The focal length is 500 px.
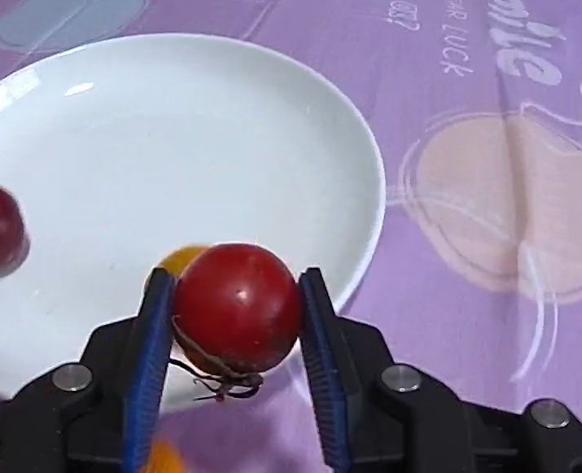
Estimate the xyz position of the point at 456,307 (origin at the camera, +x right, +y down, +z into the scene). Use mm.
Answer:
(83, 37, 239)

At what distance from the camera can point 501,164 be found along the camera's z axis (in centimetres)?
30.5

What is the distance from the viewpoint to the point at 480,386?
0.213 m

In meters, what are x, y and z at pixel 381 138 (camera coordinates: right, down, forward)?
(0.059, -0.062, 0.315)

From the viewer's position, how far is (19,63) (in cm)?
35.6

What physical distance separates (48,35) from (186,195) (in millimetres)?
255

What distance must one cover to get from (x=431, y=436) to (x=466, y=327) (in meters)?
0.177

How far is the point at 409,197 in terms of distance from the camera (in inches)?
11.17

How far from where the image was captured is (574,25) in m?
0.453

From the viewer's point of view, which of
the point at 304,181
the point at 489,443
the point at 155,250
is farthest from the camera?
the point at 304,181

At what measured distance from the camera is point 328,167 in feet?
0.883

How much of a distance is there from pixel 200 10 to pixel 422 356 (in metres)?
0.357

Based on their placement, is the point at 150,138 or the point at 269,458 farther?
the point at 150,138

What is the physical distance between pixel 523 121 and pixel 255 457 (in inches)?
11.43

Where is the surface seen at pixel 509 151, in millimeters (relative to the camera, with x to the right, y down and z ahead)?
(150, -52, 314)

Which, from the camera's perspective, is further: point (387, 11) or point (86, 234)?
point (387, 11)

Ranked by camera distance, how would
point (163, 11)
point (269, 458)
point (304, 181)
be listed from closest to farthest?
point (269, 458), point (304, 181), point (163, 11)

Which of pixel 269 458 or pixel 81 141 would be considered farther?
pixel 81 141

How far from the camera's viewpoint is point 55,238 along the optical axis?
24.2 cm

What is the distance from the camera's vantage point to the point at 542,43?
1.364 ft

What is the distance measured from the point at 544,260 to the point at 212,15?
0.338 meters

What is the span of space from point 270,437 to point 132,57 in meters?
0.256

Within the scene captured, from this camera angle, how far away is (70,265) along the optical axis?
0.762 feet
